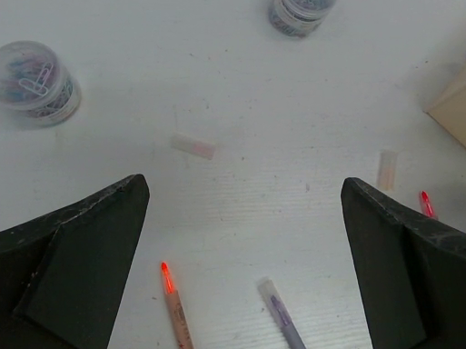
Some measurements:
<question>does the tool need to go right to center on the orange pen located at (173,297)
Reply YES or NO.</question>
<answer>NO</answer>
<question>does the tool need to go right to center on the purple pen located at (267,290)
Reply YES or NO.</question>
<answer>YES</answer>
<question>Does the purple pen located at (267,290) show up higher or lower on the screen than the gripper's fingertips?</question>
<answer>In the photo, the purple pen located at (267,290) appears lower than the gripper's fingertips.</answer>
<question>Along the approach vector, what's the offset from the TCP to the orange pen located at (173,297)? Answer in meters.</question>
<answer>Estimated 0.007 m.</answer>
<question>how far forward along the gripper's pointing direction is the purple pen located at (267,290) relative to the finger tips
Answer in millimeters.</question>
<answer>About 19 mm along the axis.</answer>
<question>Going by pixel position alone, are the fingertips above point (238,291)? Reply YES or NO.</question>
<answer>YES.</answer>
